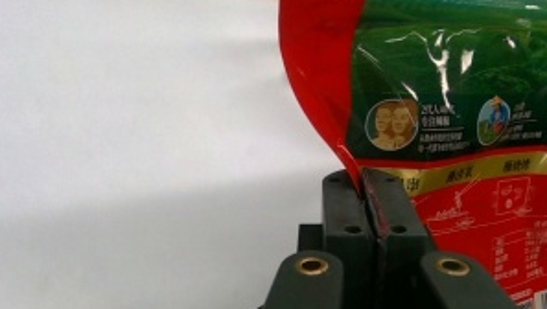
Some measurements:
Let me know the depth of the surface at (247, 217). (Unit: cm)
23.9 cm
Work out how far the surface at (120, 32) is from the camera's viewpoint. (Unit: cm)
37.3 cm
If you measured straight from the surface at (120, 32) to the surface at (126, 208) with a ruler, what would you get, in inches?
8.2 in
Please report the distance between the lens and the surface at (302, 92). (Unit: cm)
10.5 cm
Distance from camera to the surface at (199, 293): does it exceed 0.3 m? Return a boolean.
False
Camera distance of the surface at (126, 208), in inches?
8.9 in
